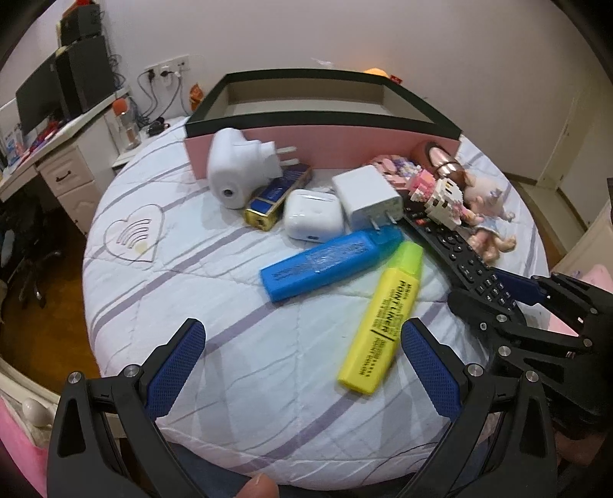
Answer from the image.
Determine the distance from point (120, 289) to point (252, 187). Report lengths in cm. Round it.
Answer: ~13 cm
Estimate the distance between the camera and point (345, 437). Report lengths in cm. Round it.
Answer: 9 cm from the camera.
From the camera, how far is point (229, 372) in cm? Round it.
Answer: I'd say 11 cm.
What's the camera depth reading for point (252, 187) in cm? Round it.
Answer: The camera is 17 cm from point (252, 187).
How far are point (168, 364) and point (387, 147) from each other in cm? Round it.
Answer: Around 24 cm, point to point.
So how far away from us is point (159, 386) in this picture in cm? Round it.
Answer: Estimated at 6 cm.
Give me the range from the camera to point (387, 147). Report lengths in cm. Round it.
Answer: The depth is 20 cm.
Is point (120, 289) nearer the camera than point (168, 364), or is it the reverse?
Answer: Point (168, 364) is closest.
